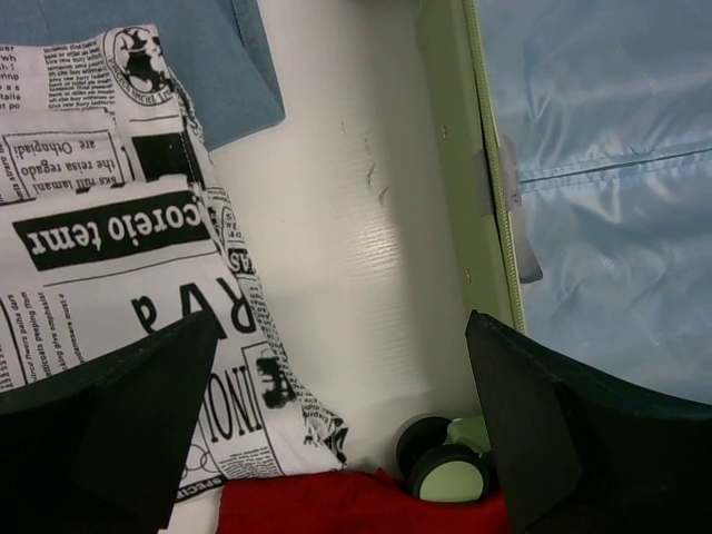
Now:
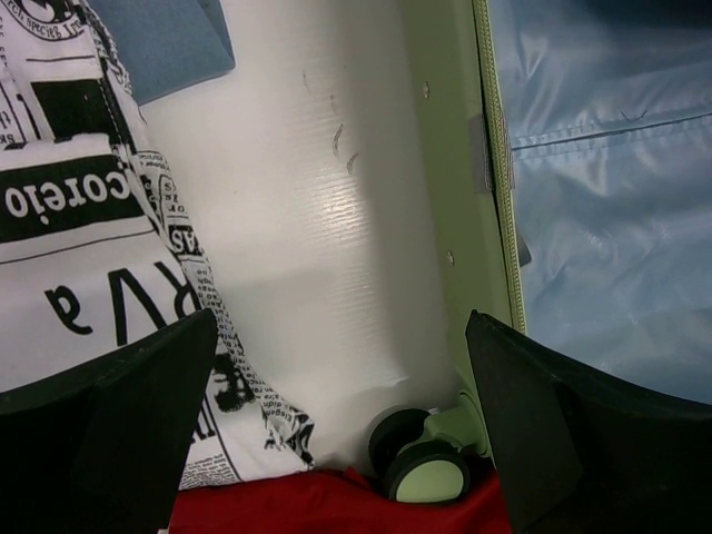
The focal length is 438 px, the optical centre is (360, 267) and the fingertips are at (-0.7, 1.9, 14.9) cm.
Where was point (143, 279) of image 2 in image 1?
[207, 292]
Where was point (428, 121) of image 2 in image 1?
[447, 157]
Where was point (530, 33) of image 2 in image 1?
[538, 80]
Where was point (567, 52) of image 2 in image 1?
[573, 96]
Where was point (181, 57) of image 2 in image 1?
[243, 112]
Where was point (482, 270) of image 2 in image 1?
[489, 282]
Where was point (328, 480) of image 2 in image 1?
[359, 478]
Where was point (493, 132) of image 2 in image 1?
[492, 164]
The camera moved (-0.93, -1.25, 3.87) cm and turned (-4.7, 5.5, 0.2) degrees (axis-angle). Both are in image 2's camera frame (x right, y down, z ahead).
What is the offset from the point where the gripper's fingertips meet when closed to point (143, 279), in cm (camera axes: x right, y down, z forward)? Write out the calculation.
Match in image 1: (207, 292)
Lens distortion: small
With the camera's turn undone = (207, 292) rotated by (4.7, -5.5, -0.2) degrees = (158, 257)
Parallax in y = 257 − 279 = -22 px
Pixels from centre = 257 − 267 = -10 px
Depth = (focal length × move down − pixels from centre × move ahead) ÷ parallax = (438 × (-1.25) − (-10) × 3.87) ÷ (-22) = (-547.5 − (-38.7)) ÷ (-22) = -508.8 ÷ (-22) = 23.1 cm
Right of the camera = (x − centre x) × depth ÷ focal length = (143 − 360) × 23.1 ÷ 438 = -11.4 cm
Down from the camera = (y − centre y) × depth ÷ focal length = (279 − 267) × 23.1 ÷ 438 = 0.6 cm
From the fingertips = (right, down, depth) − fingertips = (-11.4, 0.6, 23.1) − (-0.7, 1.9, 14.9) = (-10.7, -1.3, 8.2) cm
Is that point where the fingertips would close? no
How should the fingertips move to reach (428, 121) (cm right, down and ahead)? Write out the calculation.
Match in image 1: (447, 157)
Lens distortion: small
With the camera's turn undone = (447, 157) rotated by (4.7, -5.5, -0.2) degrees = (405, 120)
Parallax in x = 405 − 428 = -23 px
Pixels from centre = 405 − 360 = 45 px
Depth = (focal length × move right − pixels from centre × move ahead) ÷ parallax = (438 × (-0.93) − 45 × 3.87) ÷ (-23) = (-407.34 − 174.15) ÷ (-23) = -581.49 ÷ (-23) = 25.3 cm
Right of the camera = (x − centre x) × depth ÷ focal length = (428 − 360) × 25.3 ÷ 438 = 3.9 cm
Down from the camera = (y − centre y) × depth ÷ focal length = (121 − 267) × 25.3 ÷ 438 = -8.4 cm
From the fingertips = (right, down, depth) − fingertips = (3.9, -8.4, 25.3) − (-0.7, 1.9, 14.9) = (4.6, -10.3, 10.4) cm
Is that point where the fingertips would close? no
